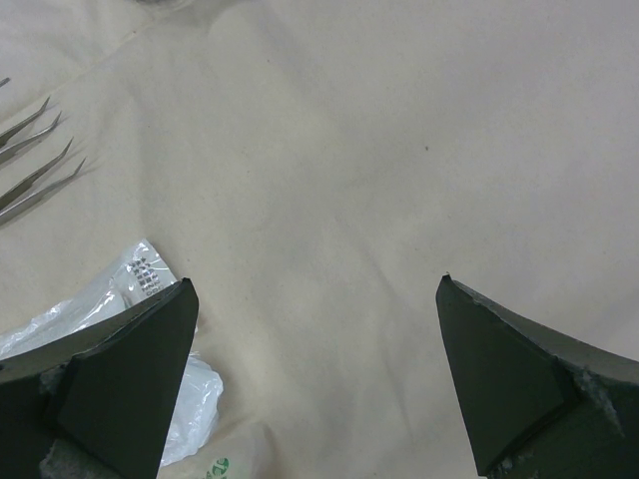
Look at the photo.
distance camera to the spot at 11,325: 0.233m.
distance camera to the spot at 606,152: 0.258m.
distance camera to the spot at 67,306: 0.234m.
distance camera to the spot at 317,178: 0.249m.
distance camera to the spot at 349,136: 0.253m.
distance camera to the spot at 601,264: 0.250m.
